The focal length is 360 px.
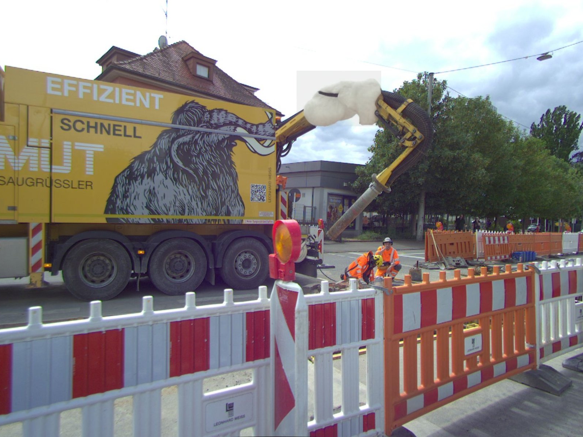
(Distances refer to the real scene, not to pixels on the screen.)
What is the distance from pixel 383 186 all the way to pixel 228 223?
340 cm

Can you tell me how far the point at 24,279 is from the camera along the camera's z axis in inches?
289

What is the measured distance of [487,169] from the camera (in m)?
25.7

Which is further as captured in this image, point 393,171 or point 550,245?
point 550,245

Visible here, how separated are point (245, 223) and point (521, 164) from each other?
100 ft

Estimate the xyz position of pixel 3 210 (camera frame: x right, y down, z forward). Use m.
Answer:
(-4.45, -0.12, 5.36)

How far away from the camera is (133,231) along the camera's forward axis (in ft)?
21.9

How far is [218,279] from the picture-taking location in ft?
27.1

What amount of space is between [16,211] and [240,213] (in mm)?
3707

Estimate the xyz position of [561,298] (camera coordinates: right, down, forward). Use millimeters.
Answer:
(2944, 843, 4031)

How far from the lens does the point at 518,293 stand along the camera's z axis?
342cm

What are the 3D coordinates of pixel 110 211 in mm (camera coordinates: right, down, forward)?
(-3132, -114, 6071)

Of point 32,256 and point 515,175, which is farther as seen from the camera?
point 515,175

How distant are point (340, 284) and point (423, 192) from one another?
58.1 ft

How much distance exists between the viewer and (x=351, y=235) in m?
22.4

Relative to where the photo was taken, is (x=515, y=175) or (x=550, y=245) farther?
(x=515, y=175)

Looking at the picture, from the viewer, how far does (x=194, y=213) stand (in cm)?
679

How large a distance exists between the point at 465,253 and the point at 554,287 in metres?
9.86

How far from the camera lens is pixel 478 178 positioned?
22.2 m

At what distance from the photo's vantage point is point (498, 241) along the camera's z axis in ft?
46.3

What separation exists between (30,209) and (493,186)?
28745mm

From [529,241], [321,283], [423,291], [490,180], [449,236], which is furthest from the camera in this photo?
[490,180]

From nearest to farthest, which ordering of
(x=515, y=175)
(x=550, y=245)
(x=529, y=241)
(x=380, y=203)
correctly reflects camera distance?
(x=529, y=241) → (x=550, y=245) → (x=380, y=203) → (x=515, y=175)
